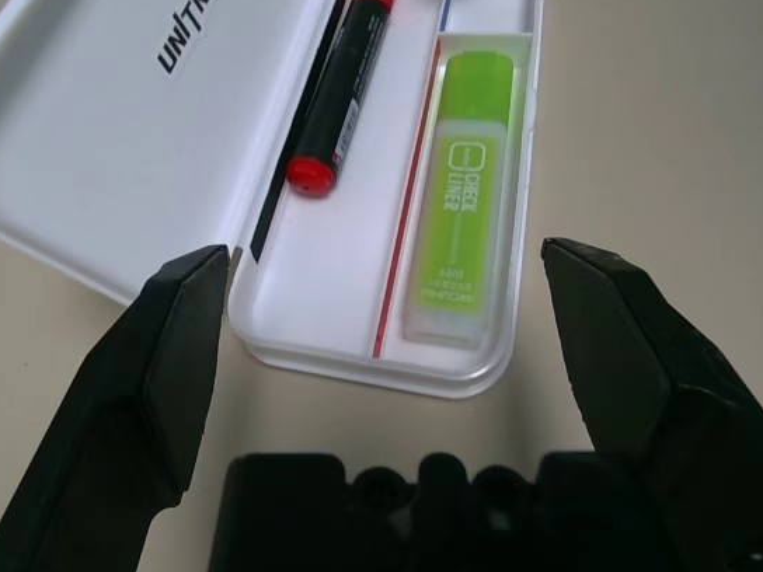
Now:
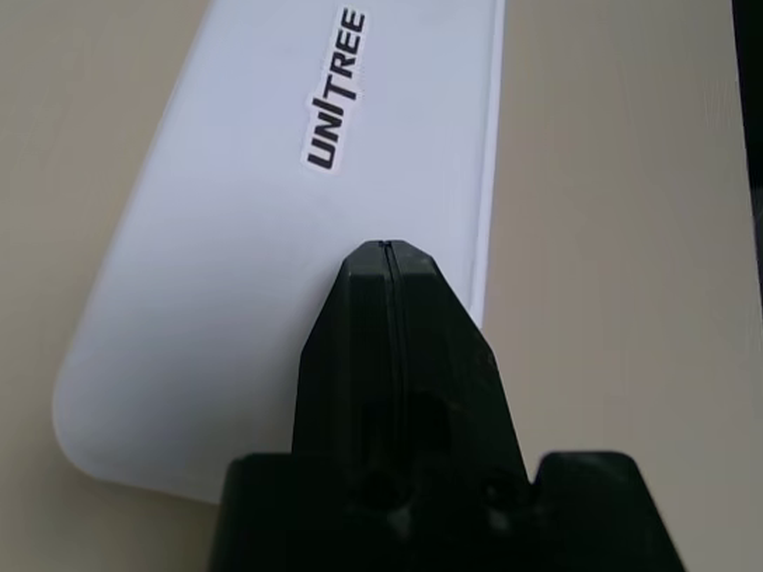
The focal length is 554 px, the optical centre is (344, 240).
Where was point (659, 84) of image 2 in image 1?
[694, 52]
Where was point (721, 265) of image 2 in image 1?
[759, 194]
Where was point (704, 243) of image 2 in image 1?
[742, 177]
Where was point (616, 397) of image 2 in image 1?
hidden
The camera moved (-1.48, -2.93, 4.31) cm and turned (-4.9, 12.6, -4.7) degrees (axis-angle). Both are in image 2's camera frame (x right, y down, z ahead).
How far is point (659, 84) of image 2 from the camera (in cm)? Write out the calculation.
In image 1: (694, 52)
Lens distortion: small
Corrected for the turn = (694, 52) rotated by (4.9, -12.6, 4.7) degrees = (564, 44)
Parallax in x = 564 − 659 = -95 px
Pixels from centre = 564 − 344 = 220 px
Depth = (focal length × move right − pixels from centre × move ahead) / parallax = (554 × (-1.48) − 220 × 4.31) / (-95) = (-819.92 − 948.2) / (-95) = -1768.12 / (-95) = 18.6 cm
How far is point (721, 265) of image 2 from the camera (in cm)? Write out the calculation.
In image 1: (759, 194)
Lens distortion: small
Corrected for the turn = (759, 194) rotated by (4.9, -12.6, 4.7) degrees = (600, 180)
Parallax in x = 600 − 721 = -121 px
Pixels from centre = 600 − 344 = 256 px
Depth = (focal length × move right − pixels from centre × move ahead) / parallax = (554 × (-1.48) − 256 × 4.31) / (-121) = (-819.92 − 1103.36) / (-121) = -1923.28 / (-121) = 15.9 cm
